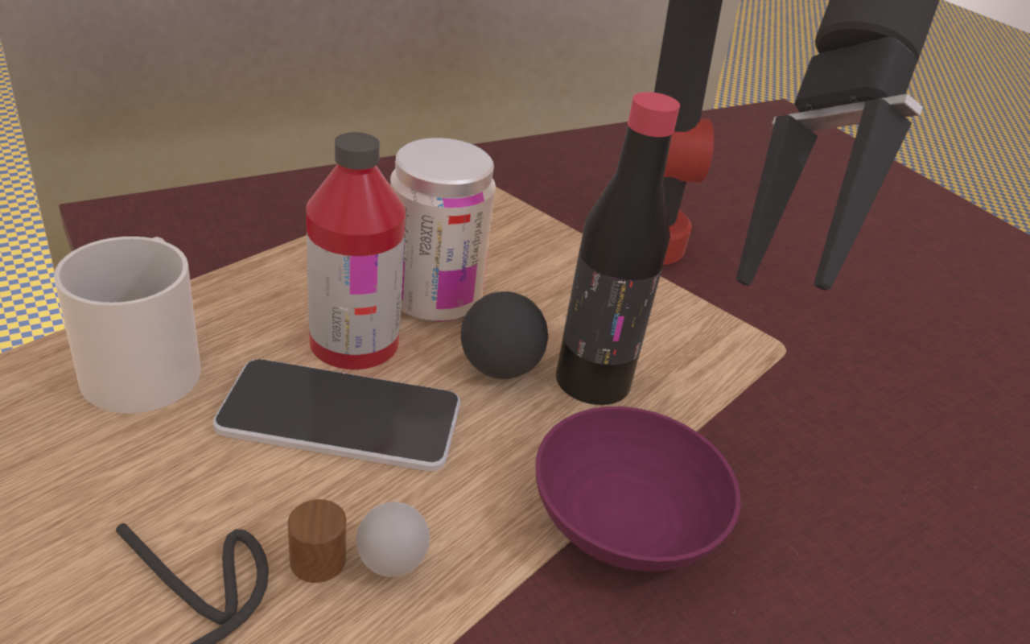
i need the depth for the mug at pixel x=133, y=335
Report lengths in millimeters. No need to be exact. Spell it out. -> Five hundred sixty-three millimetres.
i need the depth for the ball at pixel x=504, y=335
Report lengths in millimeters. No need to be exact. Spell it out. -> Six hundred thirty-one millimetres.
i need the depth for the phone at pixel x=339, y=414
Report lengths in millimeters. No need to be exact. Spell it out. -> Six hundred ten millimetres.
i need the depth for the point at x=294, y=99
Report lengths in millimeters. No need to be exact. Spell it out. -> One thousand thirteen millimetres.
